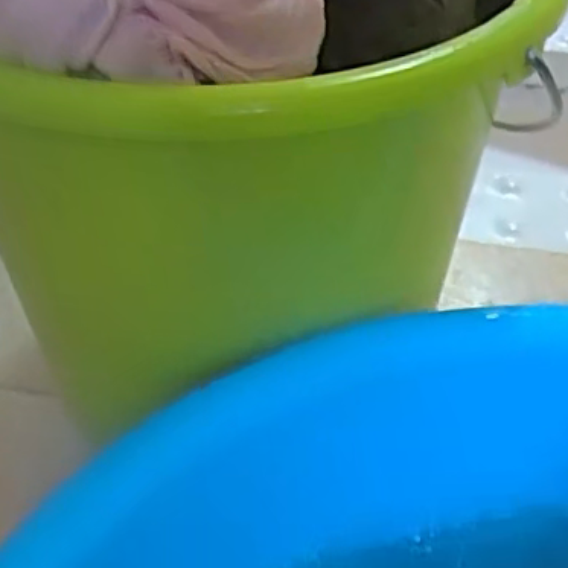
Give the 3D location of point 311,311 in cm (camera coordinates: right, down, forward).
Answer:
(1.4, 1.3, 42.9)

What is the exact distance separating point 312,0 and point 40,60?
0.094 m

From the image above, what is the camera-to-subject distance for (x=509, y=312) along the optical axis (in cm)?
39.5

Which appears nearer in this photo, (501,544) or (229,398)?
(229,398)

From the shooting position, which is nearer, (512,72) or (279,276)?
(512,72)

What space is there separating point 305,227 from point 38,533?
16.6 centimetres

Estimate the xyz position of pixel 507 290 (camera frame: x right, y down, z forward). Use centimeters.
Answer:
(17.3, 0.5, 67.0)

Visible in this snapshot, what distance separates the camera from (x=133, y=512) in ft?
1.106

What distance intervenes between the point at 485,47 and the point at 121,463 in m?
0.207

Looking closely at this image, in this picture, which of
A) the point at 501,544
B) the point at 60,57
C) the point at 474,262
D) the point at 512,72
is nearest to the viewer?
the point at 60,57

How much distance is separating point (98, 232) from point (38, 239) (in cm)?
3.6

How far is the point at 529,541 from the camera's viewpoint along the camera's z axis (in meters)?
0.435

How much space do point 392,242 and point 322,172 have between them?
0.190 ft

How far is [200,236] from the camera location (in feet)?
1.310

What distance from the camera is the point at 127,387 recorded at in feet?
1.567

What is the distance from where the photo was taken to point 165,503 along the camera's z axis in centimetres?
34.5

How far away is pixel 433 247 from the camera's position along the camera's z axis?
15.98 inches

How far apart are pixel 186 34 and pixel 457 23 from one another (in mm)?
114

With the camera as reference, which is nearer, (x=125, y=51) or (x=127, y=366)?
(x=125, y=51)

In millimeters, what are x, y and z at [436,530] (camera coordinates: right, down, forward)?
(76, 123, 437)

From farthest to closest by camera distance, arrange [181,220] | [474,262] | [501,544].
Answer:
1. [474,262]
2. [501,544]
3. [181,220]

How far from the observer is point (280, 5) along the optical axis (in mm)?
290

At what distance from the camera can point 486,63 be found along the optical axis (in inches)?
12.24
